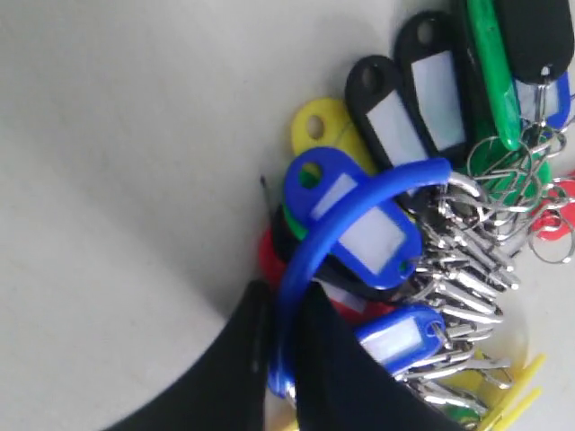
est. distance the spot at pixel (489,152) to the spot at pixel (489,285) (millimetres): 41
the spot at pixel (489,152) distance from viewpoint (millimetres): 132
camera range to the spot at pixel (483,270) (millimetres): 136
